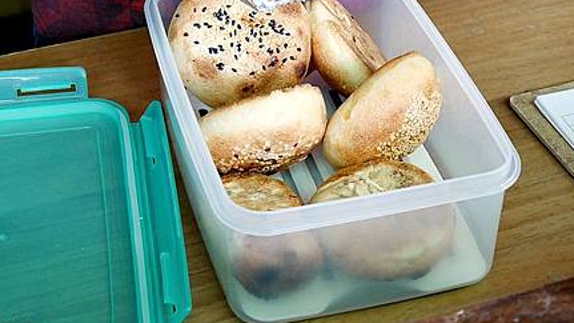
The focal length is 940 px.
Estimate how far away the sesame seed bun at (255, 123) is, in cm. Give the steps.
Edges: (208, 150), (327, 115)
Actual size ~ 7.9 cm
Apparent size = sqrt((327 - 208)**2 + (150 - 115)**2) = 124 px
Distance = focal length * actual size / apparent size = 940 * 7.9 / 124 = 59.9 cm
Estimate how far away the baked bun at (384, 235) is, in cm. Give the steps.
Edges: (316, 231), (455, 230)
Actual size ~ 8.3 cm
Apparent size = sqrt((455 - 316)**2 + (231 - 230)**2) = 139 px
Distance = focal length * actual size / apparent size = 940 * 8.3 / 139 = 56.1 cm
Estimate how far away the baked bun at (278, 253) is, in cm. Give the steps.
Edges: (273, 175), (273, 298)
Actual size ~ 7.2 cm
Apparent size = 298 - 175 = 123 px
Distance = focal length * actual size / apparent size = 940 * 7.2 / 123 = 55.0 cm
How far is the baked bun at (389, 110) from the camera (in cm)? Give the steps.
Edges: (330, 163), (435, 68)
Actual size ~ 9.2 cm
Apparent size = sqrt((435 - 330)**2 + (163 - 68)**2) = 142 px
Distance = focal length * actual size / apparent size = 940 * 9.2 / 142 = 60.9 cm
